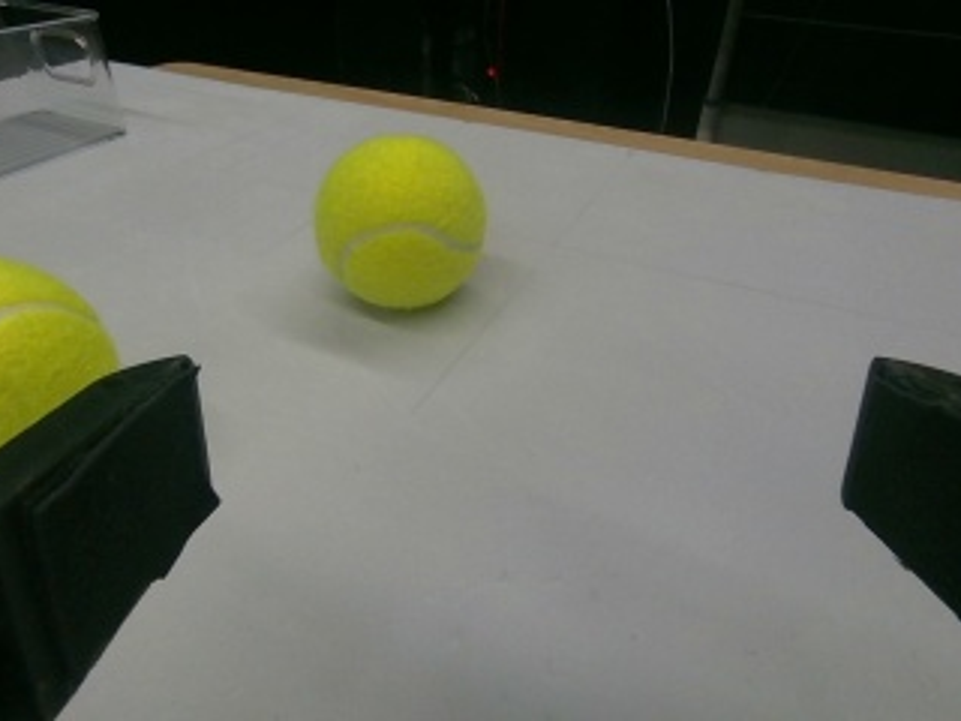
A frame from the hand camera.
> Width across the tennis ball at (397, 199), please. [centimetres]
6.2 cm
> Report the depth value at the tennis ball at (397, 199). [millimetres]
224 mm
